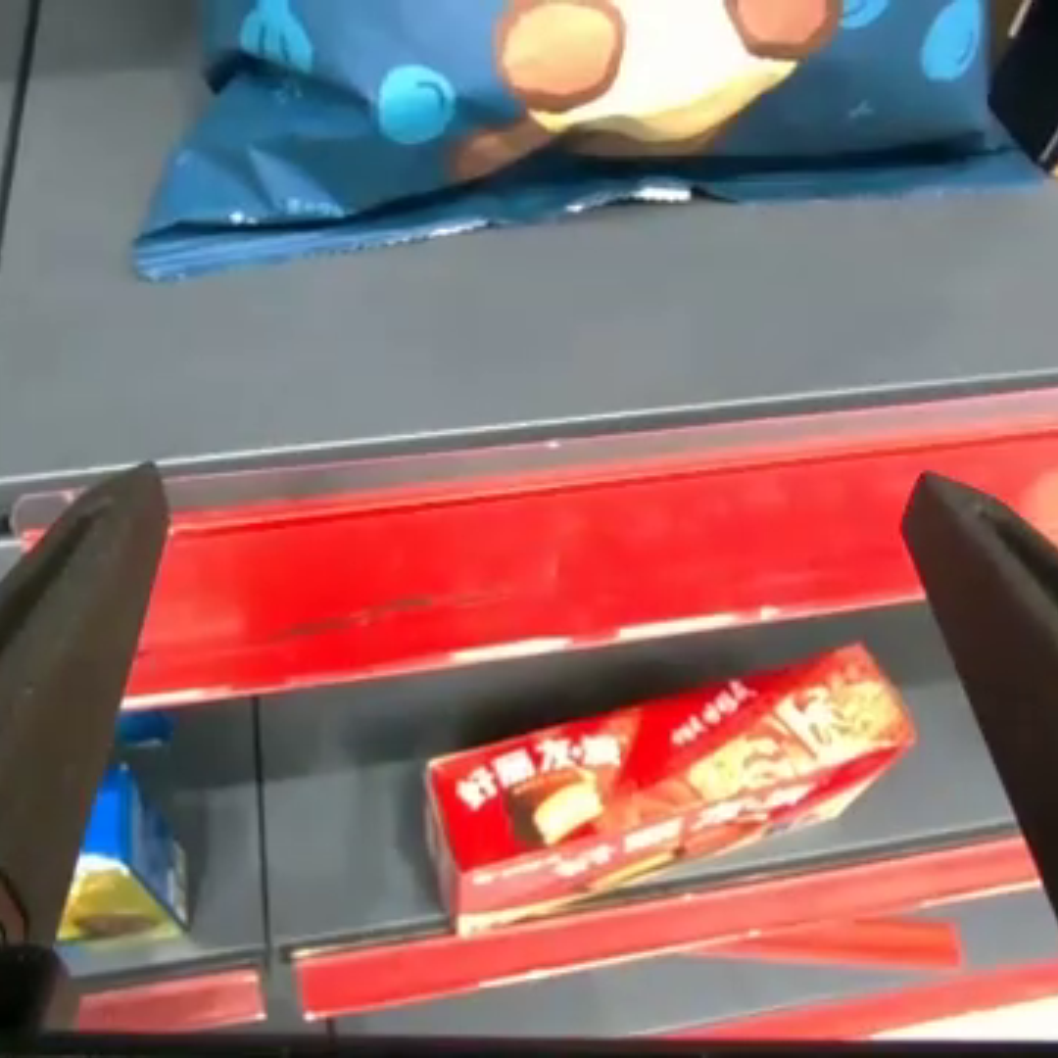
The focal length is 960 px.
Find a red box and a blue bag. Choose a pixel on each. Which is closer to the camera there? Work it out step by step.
Red box: at (574, 806), depth ≈ 44.8 cm
Blue bag: at (415, 119), depth ≈ 18.2 cm
Compare the depths: 18.2 < 44.8
Closer to the camera: blue bag
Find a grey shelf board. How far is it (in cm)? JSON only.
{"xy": [627, 318], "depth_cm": 20.0}
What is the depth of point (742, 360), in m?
0.195
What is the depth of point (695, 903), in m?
0.533
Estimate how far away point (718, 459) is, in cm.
18.4
